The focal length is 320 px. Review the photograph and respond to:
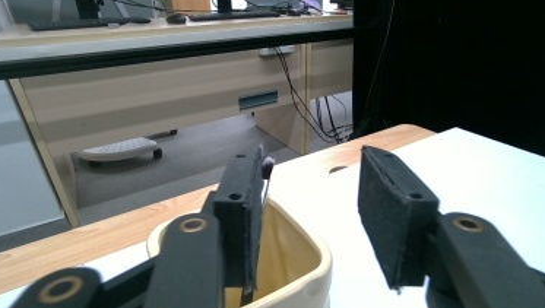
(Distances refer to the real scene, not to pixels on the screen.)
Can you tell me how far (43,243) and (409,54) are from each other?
1477 millimetres

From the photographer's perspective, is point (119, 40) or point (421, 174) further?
point (119, 40)

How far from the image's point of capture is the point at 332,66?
1.709 metres

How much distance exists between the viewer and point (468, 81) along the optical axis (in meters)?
1.307

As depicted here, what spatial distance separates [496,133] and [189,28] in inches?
50.84

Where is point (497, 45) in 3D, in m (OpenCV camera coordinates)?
(0.846, -0.407, 1.164)

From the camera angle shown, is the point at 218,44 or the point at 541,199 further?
the point at 218,44

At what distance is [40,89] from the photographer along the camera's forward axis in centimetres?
109.6

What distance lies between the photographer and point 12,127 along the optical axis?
3.510 feet

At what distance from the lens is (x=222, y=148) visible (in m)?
1.993

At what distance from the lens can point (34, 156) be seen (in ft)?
3.730

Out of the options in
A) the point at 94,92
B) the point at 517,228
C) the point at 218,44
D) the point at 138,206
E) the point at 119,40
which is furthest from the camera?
the point at 138,206

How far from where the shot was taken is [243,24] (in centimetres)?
134.4

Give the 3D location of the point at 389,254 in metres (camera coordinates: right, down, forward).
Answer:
(0.030, 0.026, 0.081)

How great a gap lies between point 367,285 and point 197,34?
3.966 feet

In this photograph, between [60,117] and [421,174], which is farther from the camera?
[60,117]

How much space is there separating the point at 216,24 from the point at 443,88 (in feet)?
3.415

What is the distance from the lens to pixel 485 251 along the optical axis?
2.30 inches

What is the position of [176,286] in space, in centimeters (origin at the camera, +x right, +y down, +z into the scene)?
(-1.6, 2.2, 5.2)

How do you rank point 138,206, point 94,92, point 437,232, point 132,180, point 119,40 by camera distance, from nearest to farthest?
1. point 437,232
2. point 119,40
3. point 94,92
4. point 138,206
5. point 132,180

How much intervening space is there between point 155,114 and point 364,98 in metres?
0.946

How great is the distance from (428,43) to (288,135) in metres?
0.874

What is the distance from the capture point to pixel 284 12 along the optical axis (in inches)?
63.11
